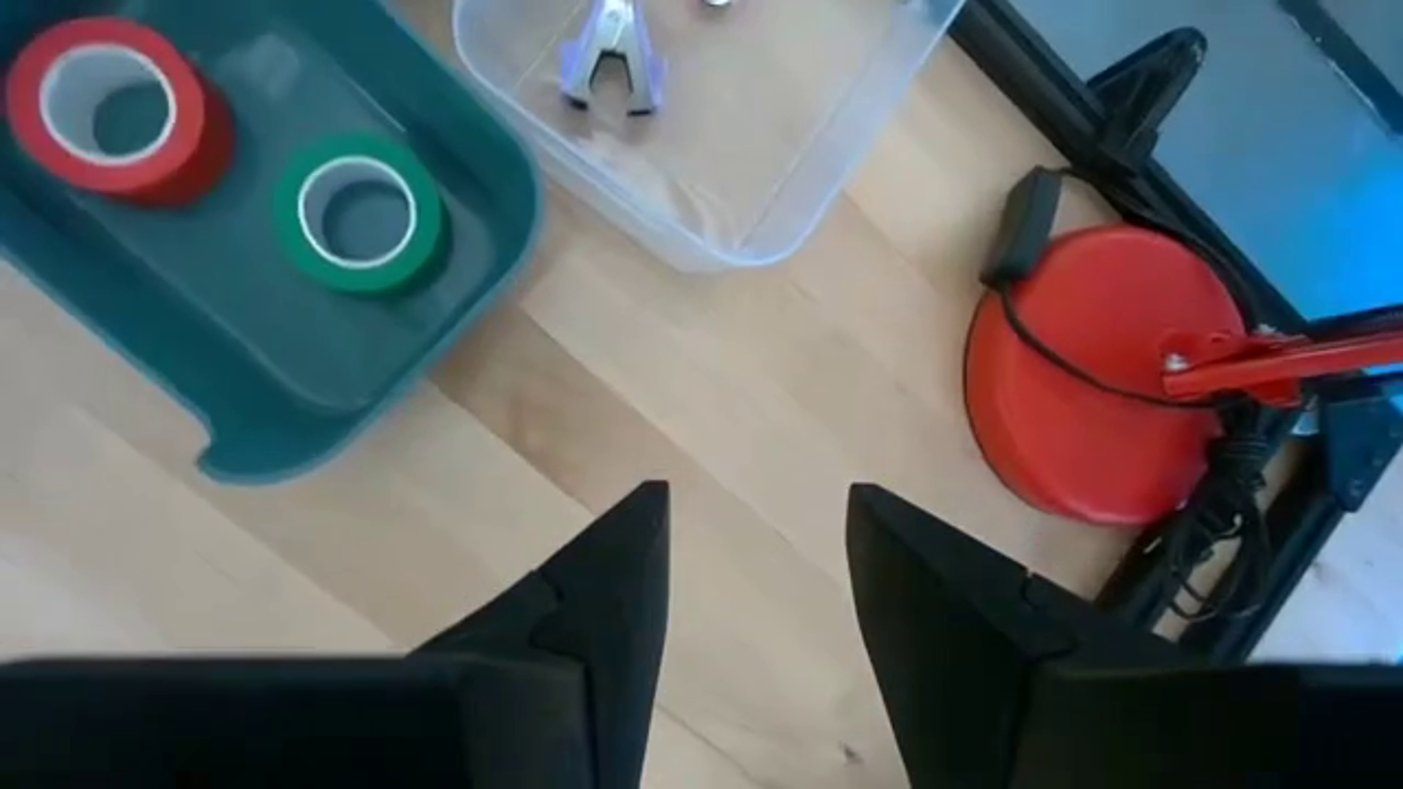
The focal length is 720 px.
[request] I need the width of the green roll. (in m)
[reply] 0.06 meters
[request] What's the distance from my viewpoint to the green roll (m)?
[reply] 0.27 meters
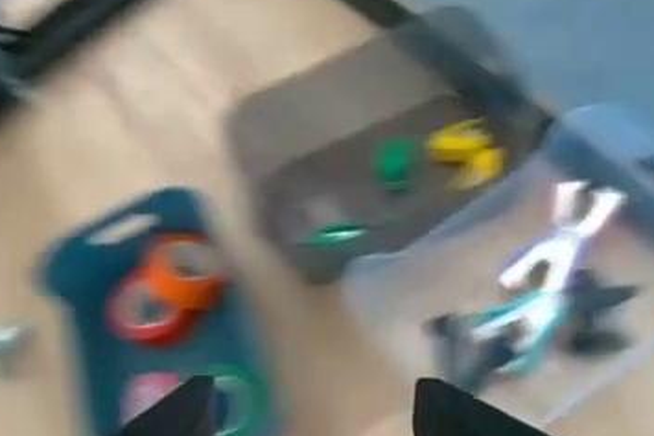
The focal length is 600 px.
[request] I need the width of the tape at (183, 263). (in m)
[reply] 0.06 meters
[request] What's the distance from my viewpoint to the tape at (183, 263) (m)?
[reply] 0.45 meters
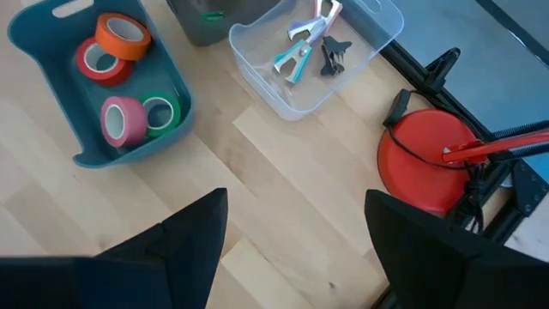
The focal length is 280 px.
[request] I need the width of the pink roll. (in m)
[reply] 0.06 meters
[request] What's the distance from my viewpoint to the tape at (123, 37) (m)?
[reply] 0.36 meters
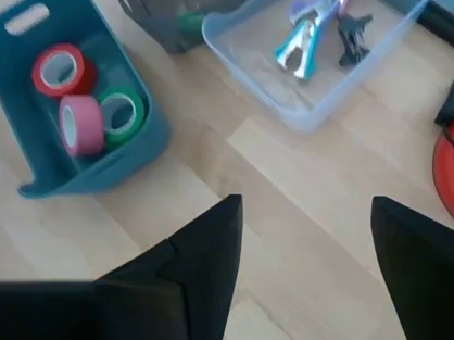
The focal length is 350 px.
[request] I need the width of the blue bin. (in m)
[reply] 0.14 meters
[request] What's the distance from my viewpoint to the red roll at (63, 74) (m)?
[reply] 0.40 meters
